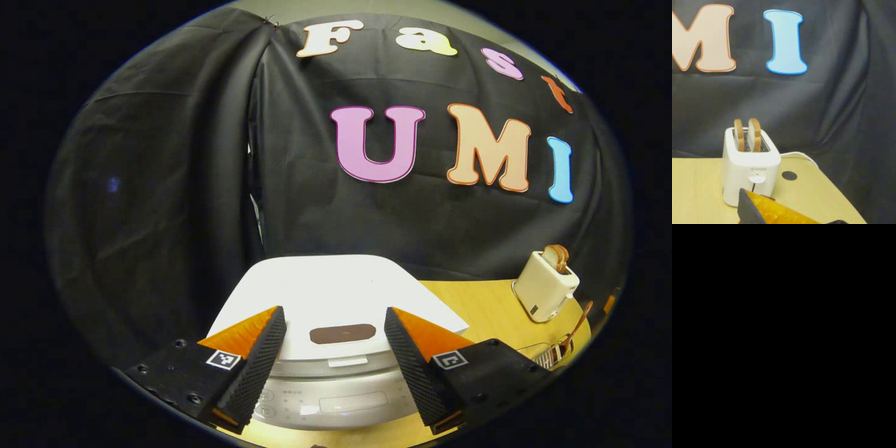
distance from camera to point column 784, row 35 in cm? Roughly is fine. Format: JSON
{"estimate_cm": 71}

which of point column 813, row 212 and point column 836, row 54 does the camera see from farther away
Format: JSON
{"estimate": "point column 836, row 54"}

Tell me the distance from the camera to point column 803, row 52. Report lengths in cm. Roughly is fine. Format: JSON
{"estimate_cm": 75}

